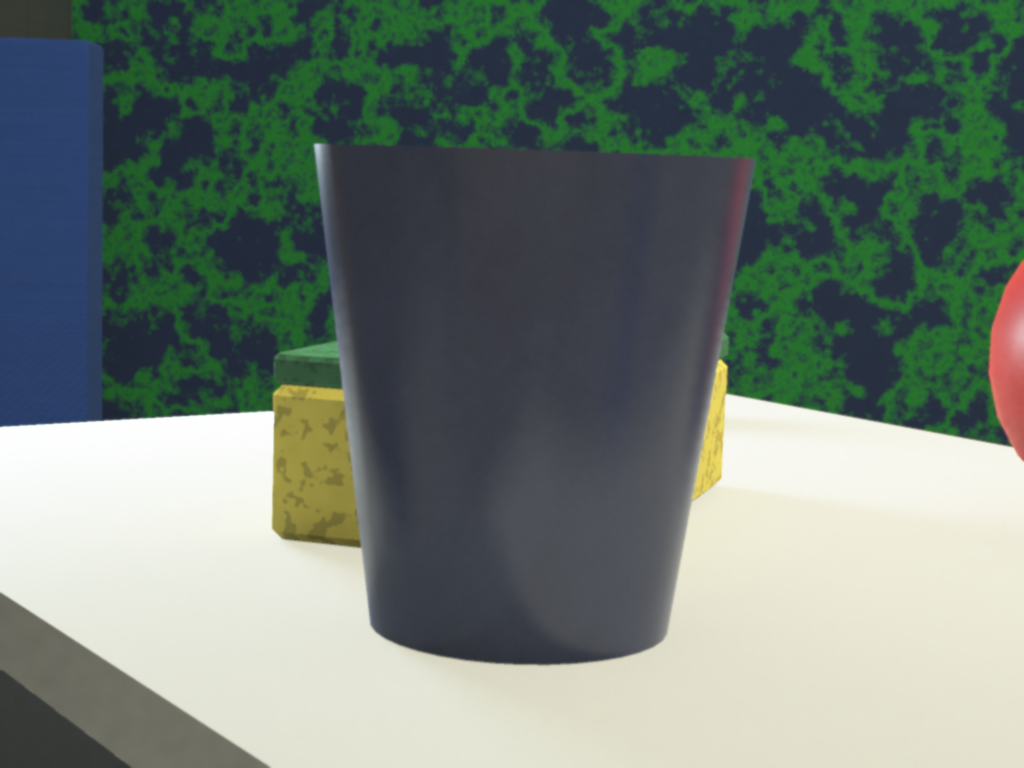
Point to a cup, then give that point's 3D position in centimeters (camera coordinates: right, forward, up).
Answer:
(527, 385), at (0.2, 25.1, 0.0)

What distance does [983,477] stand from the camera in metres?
0.443

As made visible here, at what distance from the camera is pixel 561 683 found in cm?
25.4

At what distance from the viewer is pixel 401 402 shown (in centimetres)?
25.9

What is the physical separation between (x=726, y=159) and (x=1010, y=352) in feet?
0.457

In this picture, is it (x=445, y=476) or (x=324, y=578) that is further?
(x=324, y=578)

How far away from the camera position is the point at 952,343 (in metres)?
3.901

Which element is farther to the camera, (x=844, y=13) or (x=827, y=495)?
(x=844, y=13)

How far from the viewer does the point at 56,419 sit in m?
2.547

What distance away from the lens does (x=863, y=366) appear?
155.78 inches

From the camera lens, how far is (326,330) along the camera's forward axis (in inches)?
168.52

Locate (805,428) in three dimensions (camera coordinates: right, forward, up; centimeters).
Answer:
(8.7, 51.8, -1.3)

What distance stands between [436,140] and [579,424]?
3950 millimetres

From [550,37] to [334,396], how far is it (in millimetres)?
3811

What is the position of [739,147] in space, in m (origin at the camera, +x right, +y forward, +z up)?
(0.517, 3.974, 0.537)

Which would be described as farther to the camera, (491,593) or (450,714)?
(491,593)

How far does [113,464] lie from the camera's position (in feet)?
1.378
